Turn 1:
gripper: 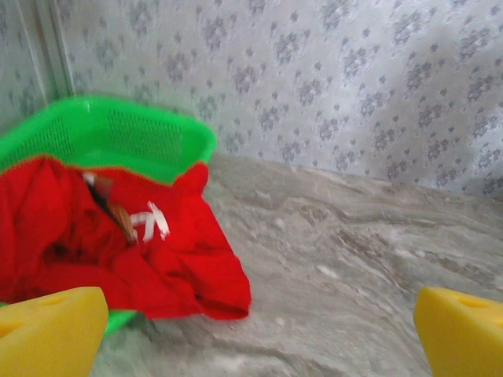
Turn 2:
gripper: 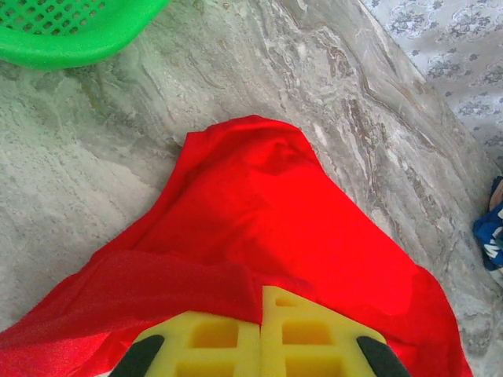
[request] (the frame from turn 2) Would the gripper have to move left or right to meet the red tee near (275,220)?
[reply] My answer: right.
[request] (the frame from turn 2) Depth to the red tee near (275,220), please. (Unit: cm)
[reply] Its depth is about 32.3 cm.
